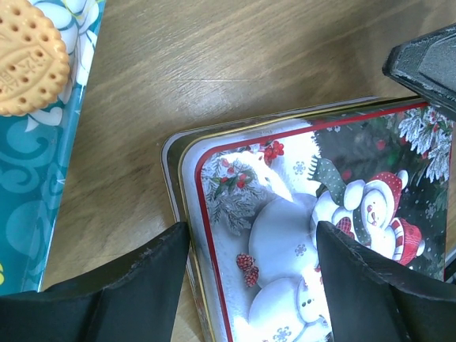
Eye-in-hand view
Tell me the sideways distance I'd have to cover to line up with the orange cookie.
left: 8.8 cm
How far is the tray at (35, 140) from where the fingertips are?
10.7 cm
From the tips of the fingers, how far forward along the approach axis is the orange cookie?
3.9 cm
